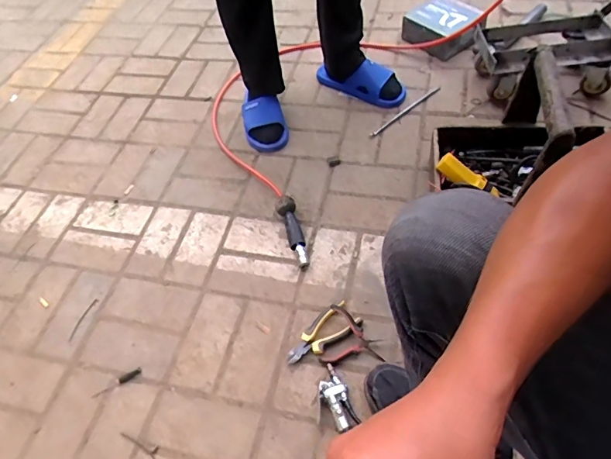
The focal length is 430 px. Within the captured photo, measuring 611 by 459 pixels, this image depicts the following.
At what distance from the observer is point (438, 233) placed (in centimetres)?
34.6

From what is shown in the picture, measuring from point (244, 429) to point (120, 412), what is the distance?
22.5 centimetres

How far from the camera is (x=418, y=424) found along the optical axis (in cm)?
22.0

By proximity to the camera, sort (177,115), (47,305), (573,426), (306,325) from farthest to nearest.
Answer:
(177,115) > (47,305) > (306,325) > (573,426)

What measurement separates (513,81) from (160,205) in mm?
877

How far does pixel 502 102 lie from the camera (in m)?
1.072

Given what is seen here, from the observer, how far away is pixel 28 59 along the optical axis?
1444 mm

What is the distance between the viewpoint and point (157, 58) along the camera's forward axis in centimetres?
134.9

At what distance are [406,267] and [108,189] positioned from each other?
913 mm

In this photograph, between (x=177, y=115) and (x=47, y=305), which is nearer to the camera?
(x=47, y=305)

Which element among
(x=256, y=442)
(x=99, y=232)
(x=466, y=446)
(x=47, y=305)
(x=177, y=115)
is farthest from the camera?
(x=177, y=115)

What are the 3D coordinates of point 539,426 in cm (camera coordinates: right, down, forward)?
(17.9, 15.0, 33.0)

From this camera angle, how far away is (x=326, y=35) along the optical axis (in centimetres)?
104.9

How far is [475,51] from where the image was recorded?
1072mm

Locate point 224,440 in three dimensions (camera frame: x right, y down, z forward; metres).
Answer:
(-0.135, 0.349, 0.715)

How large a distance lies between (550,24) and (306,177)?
68.8 cm

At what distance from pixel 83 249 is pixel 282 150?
51.3 centimetres

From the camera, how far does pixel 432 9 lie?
3.760ft

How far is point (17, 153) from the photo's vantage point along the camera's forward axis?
1.175 metres

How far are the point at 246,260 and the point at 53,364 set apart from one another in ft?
1.347

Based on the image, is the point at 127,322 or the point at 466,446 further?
the point at 127,322

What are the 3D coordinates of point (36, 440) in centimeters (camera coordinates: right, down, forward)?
(-46.4, 36.3, 74.5)

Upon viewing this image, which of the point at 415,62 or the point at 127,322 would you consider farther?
the point at 415,62
